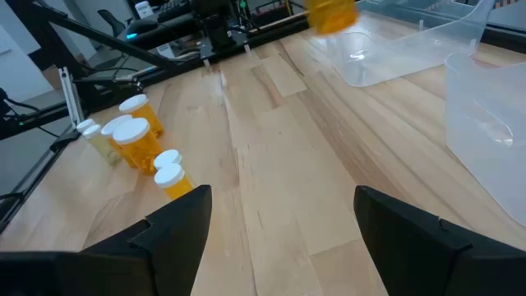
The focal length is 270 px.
In the image, is the round white cap at (x=137, y=101) down or up with respect to the small bottle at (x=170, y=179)?

Up.

Would the fingertips undershoot the small bottle if the gripper advanced 60 mm?

Yes.

To open up space between the gripper and the round white cap at (x=137, y=101), which way should the gripper move sideways?

Right.

State whether the fingertips appear to the right or left of the small bottle in the image.

Right.

